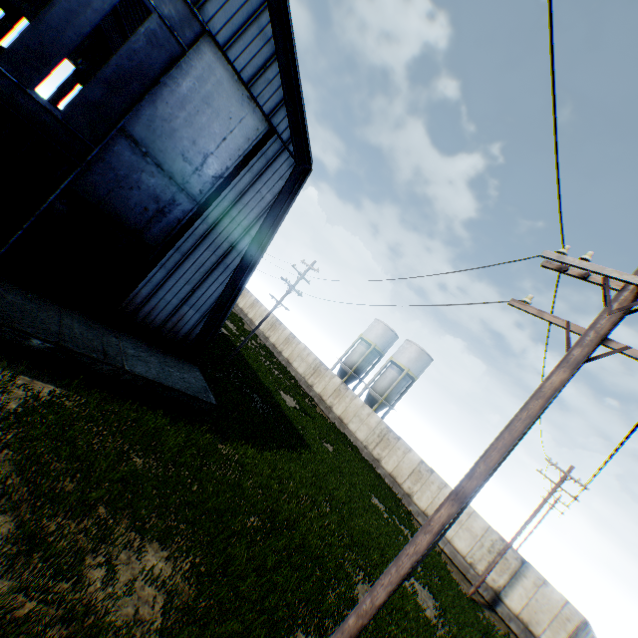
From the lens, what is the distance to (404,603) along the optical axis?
12578 millimetres

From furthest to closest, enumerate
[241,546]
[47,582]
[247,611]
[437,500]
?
[437,500] → [241,546] → [247,611] → [47,582]

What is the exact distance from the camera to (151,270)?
1311 centimetres

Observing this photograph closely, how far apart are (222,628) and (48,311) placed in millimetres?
10392

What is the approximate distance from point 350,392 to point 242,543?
81.6ft

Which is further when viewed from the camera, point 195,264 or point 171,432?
point 195,264

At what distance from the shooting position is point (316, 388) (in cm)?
3553

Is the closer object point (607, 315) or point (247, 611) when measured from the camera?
point (607, 315)

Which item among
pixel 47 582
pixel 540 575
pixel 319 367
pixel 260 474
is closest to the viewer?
pixel 47 582

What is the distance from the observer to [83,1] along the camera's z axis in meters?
8.91

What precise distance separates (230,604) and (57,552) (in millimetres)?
3631

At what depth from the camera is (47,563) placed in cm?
492

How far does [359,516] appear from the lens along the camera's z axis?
53.7ft

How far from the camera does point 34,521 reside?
19.1 ft

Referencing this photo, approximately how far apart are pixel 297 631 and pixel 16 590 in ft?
21.0

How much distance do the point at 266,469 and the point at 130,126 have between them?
1367 cm

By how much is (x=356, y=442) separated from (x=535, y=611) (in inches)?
619

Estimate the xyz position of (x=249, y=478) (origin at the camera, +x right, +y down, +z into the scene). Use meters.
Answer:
(-2.62, 6.05, 12.07)

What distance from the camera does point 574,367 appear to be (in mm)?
4285

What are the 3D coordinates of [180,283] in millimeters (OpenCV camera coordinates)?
(-6157, -1578, 14227)

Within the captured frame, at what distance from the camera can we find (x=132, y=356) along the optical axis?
39.8 feet

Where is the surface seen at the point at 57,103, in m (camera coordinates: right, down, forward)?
(-34.35, -28.33, 41.88)

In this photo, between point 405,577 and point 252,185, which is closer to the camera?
point 405,577
